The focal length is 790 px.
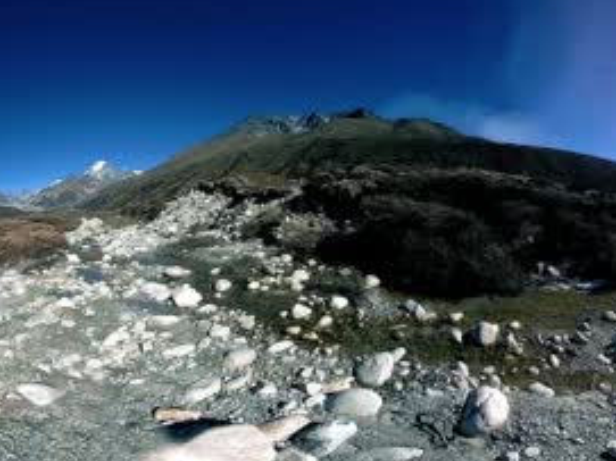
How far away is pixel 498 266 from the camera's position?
15.8 meters

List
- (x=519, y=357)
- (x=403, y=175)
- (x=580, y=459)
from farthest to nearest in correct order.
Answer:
(x=403, y=175) → (x=519, y=357) → (x=580, y=459)

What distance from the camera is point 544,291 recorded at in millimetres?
15650

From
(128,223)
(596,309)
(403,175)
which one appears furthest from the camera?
(128,223)

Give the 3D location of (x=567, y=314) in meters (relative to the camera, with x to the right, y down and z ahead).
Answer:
(4.32, 1.41, 13.63)

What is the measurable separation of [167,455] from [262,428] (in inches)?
42.7

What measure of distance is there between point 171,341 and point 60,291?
3.74 m

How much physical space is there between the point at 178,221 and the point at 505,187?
10100 mm

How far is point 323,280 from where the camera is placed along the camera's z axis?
49.5 feet

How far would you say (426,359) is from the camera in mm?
10737

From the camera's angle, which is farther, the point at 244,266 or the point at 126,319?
the point at 244,266

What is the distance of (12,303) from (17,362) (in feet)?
10.7

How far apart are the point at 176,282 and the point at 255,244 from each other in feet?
14.2

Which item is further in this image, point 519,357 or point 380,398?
point 519,357

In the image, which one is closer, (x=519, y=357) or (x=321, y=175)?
(x=519, y=357)

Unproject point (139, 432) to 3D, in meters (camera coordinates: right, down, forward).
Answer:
(-1.69, 2.03, 7.80)

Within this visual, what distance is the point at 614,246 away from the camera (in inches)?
716

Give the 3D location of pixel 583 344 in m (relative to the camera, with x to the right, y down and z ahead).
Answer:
(3.95, 1.64, 11.75)

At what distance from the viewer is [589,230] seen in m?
19.3

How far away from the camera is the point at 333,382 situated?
9556mm

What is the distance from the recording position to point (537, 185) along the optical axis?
24363 mm

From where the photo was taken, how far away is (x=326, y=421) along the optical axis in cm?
802

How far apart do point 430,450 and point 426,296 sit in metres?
7.02
